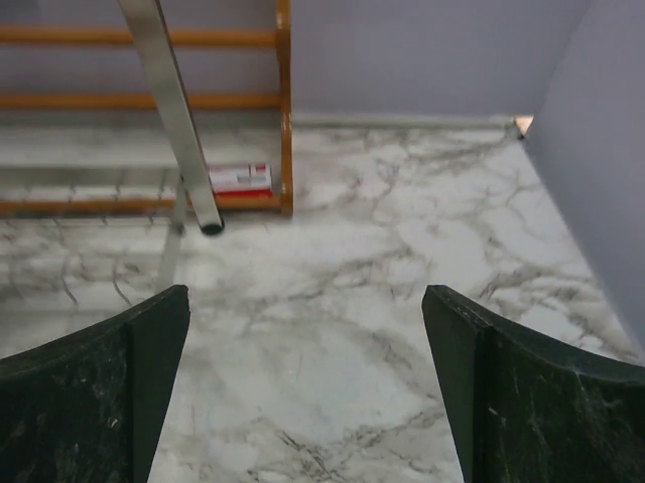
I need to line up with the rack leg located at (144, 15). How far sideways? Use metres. left: 0.09
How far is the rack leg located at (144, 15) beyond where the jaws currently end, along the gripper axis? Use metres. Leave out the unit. 0.16
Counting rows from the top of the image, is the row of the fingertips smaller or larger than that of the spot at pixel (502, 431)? smaller
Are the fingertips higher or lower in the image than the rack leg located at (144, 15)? lower
